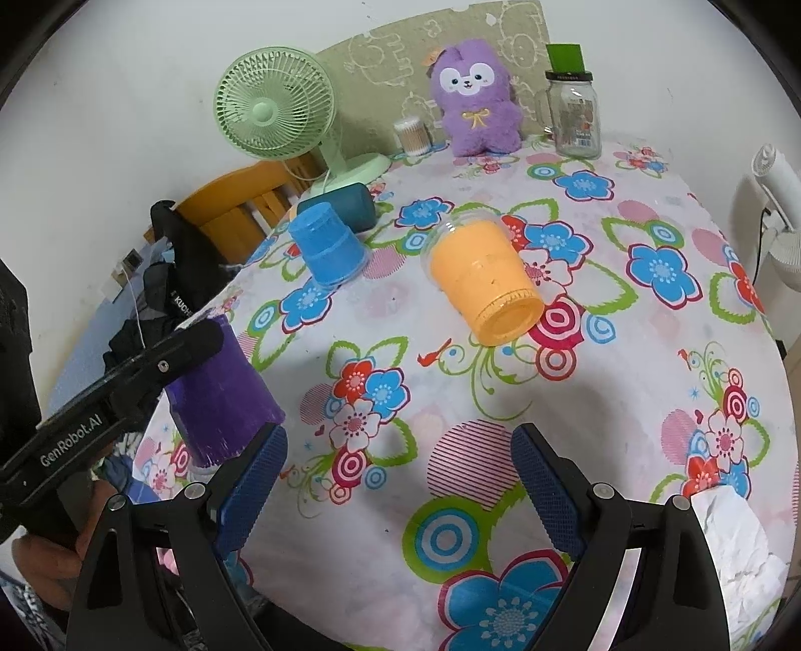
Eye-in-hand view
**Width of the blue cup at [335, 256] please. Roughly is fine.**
Roughly 2 inches

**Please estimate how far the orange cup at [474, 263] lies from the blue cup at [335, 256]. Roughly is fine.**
Roughly 6 inches

